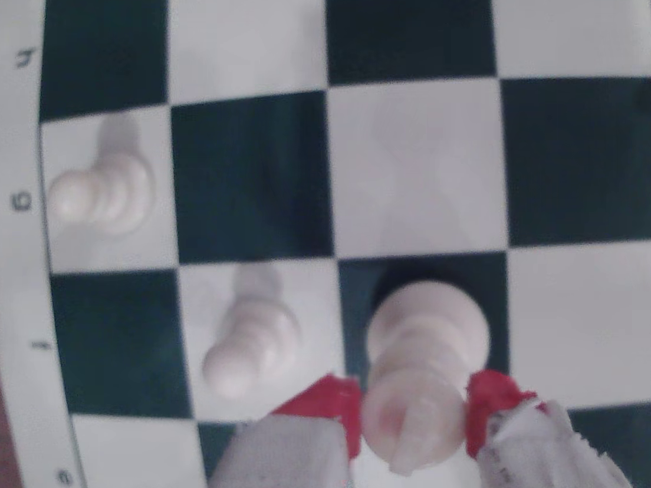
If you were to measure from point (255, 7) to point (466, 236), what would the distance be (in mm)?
71

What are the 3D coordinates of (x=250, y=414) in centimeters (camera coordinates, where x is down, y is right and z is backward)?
(4.0, -1.8, -16.8)

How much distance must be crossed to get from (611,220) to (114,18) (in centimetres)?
12.8

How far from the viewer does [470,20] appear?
15.2 cm

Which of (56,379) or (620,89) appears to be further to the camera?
(56,379)

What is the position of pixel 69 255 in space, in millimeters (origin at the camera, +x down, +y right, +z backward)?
(3, -65, -173)

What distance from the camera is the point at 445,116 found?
155mm

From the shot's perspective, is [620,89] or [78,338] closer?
[620,89]

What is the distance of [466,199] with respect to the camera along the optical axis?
0.512 feet

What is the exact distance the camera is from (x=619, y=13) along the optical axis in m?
0.147

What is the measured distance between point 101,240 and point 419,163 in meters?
0.079

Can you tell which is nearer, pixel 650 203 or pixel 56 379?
pixel 650 203

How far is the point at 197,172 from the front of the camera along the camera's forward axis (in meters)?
0.165

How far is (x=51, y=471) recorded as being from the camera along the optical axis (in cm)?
18.0

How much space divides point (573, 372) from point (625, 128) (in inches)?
2.23

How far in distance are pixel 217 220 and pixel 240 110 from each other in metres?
0.026

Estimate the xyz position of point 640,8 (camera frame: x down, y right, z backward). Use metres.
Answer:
(-0.055, 0.071, -0.146)

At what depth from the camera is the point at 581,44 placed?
14.9cm

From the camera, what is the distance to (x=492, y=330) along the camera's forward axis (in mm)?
158

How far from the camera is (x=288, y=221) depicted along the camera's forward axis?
163mm

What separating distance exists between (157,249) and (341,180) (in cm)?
4.7
